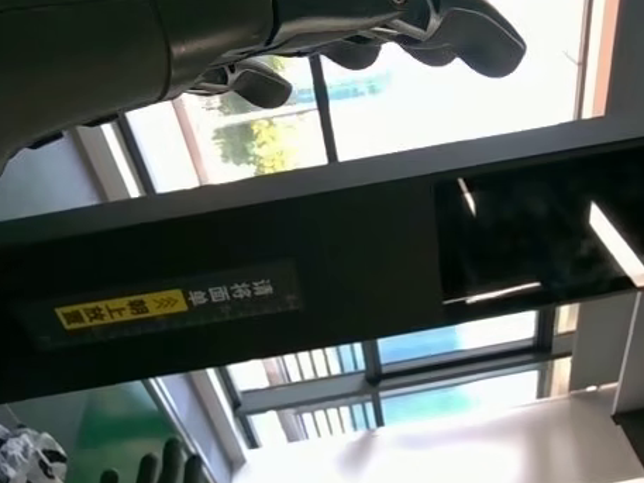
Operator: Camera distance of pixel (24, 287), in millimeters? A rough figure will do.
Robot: Around 460 millimetres.
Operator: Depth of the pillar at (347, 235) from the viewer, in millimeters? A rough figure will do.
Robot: Around 443 millimetres.
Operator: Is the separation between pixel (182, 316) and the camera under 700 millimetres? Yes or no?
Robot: Yes.
